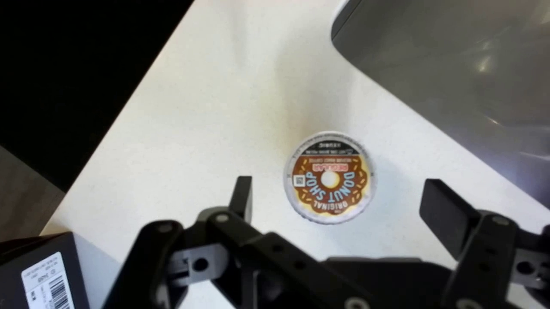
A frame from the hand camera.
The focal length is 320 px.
1. In terms of distance from the camera, does the sink at (450, 73) exceed the black box at (43, 265)?
yes
2. How much distance separates the camera from the counter at (181, 129)?
215 millimetres
3. depth from camera for the spot at pixel (383, 204)
211 millimetres
4. The spot at pixel (426, 291) or the spot at pixel (284, 127), which one's closer?
the spot at pixel (426, 291)
5. Distance of the spot at pixel (383, 291) from the lens?
84 millimetres
